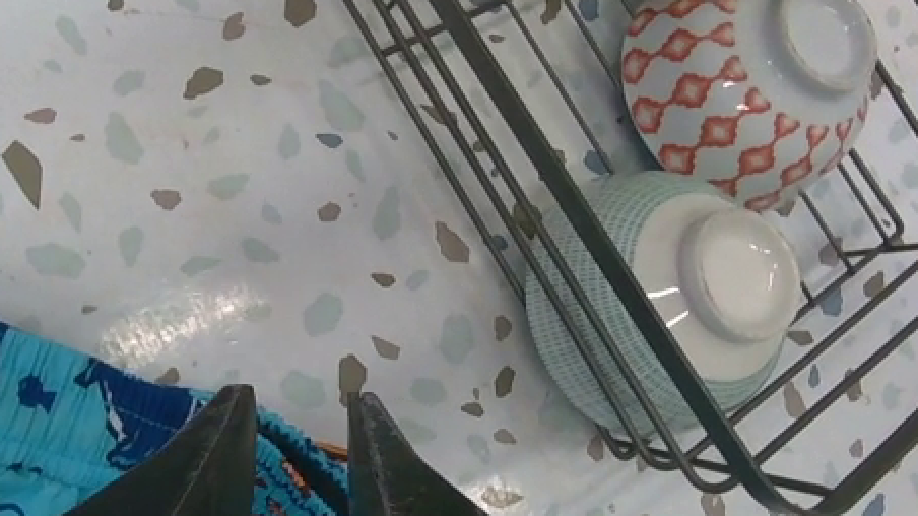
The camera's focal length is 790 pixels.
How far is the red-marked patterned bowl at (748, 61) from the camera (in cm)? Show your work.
Real size ≈ 10.6 cm
Opposite edges: (631, 22), (860, 128)
Apparent size = sqrt((860 - 631)^2 + (128 - 22)^2) = 252 px
Distance from the camera = focal length * real size / apparent size = 790 * 10.6 / 252 = 33.2 cm
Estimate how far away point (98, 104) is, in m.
0.31
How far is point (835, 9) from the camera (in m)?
0.33
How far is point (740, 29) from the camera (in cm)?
32.3
